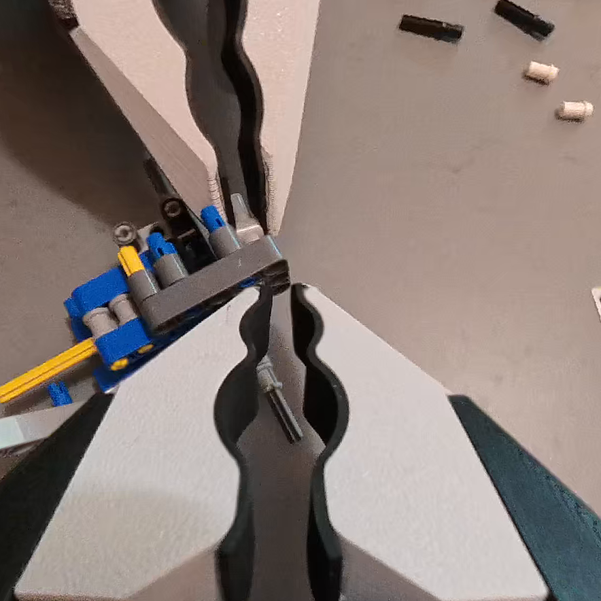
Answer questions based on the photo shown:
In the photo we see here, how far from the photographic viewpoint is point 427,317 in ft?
0.587

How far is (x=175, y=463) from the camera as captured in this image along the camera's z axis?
0.258 feet

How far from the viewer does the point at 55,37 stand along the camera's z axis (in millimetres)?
219

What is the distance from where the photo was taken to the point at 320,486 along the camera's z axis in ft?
0.249

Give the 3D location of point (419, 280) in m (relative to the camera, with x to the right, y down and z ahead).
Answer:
(0.039, -0.005, 0.184)

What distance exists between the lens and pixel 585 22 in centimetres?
22.6

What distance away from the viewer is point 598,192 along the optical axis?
197mm

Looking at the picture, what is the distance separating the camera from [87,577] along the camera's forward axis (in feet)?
0.204

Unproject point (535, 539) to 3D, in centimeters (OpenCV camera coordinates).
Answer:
(3.0, 3.1, 6.9)

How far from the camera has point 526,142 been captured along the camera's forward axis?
20.5 centimetres

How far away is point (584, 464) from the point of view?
0.531ft
